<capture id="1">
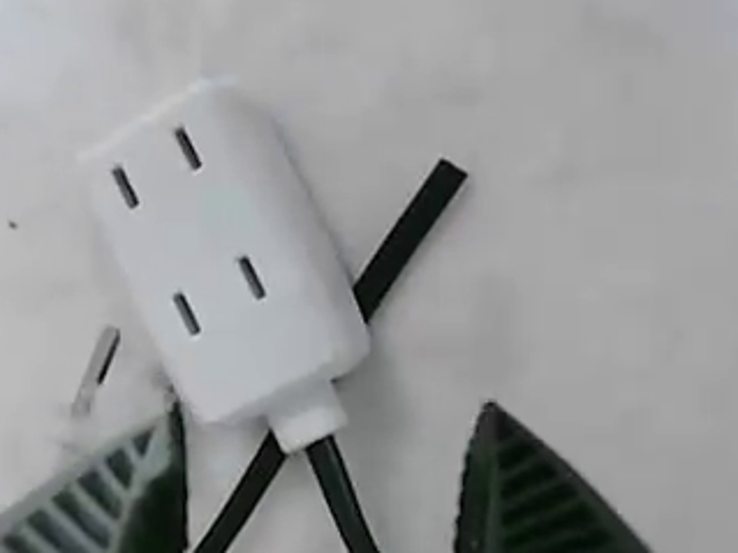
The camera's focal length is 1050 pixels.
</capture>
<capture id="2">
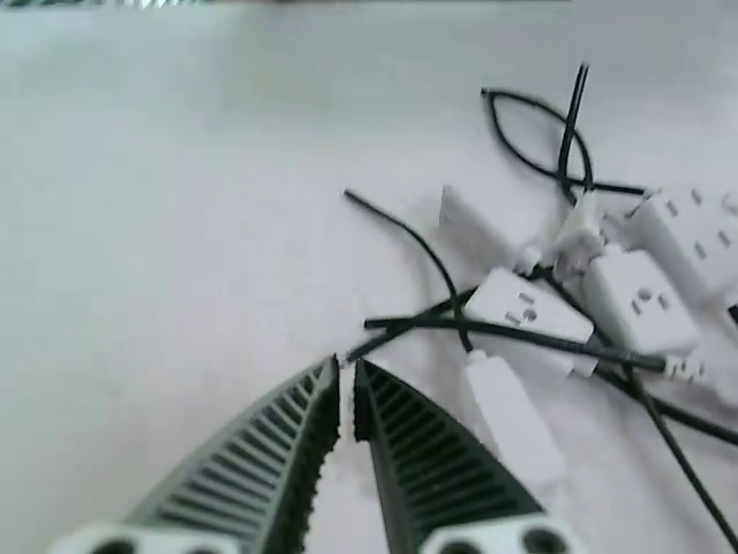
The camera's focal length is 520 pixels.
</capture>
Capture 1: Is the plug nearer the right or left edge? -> left
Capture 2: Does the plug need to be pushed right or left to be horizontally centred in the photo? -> left
